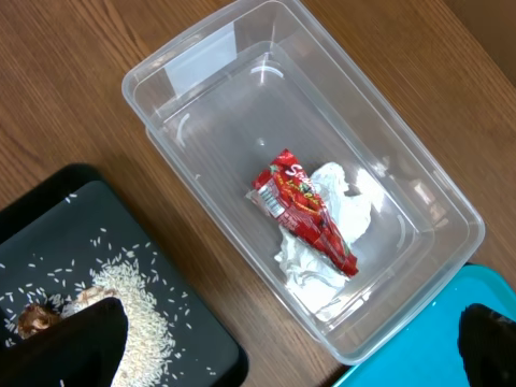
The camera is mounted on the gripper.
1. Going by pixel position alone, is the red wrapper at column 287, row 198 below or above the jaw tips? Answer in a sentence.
In the photo, the red wrapper at column 287, row 198 is above the jaw tips.
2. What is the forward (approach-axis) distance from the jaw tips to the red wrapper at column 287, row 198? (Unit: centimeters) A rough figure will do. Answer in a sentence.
Along the tool axis, the red wrapper at column 287, row 198 sits beyond the tool tip by 23 cm.
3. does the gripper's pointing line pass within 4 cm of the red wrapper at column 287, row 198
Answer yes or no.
no
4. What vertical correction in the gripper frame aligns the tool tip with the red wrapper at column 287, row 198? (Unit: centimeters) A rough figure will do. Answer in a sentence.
In the gripper's frame, the vertical correction needed to align with the red wrapper at column 287, row 198 is 8 cm down.
